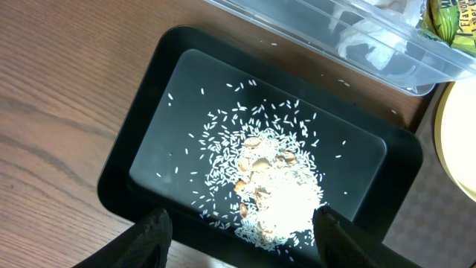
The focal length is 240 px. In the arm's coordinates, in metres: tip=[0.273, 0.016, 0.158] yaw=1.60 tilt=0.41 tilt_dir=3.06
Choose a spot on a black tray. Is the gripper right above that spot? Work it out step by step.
Black tray: at (197, 62)
Spot straight below the gripper: (231, 159)
Gap right in the image ≈ -0.036 m
Gap up in the image ≈ 0.101 m
Image right, in the arm's axes = (cos(yaw), sin(yaw)) = (cos(1.60), sin(1.60)) = (-0.029, 1.000)
Image up, in the arm's axes = (-sin(yaw), cos(yaw)) = (-1.000, -0.029)
Move = gap right · image right + gap up · image up = -0.036 · (-0.029, 1.000) + 0.101 · (-1.000, -0.029) = (-0.100, -0.039) m
Goal = tip + move = (0.273, 0.016) + (-0.100, -0.039) = (0.173, -0.023) m
Distance to move = √((-0.100)² + (-0.039)²) = 0.107 m
Lined up (within 0.02 m)? 0.107 ≥ 0.02, so no
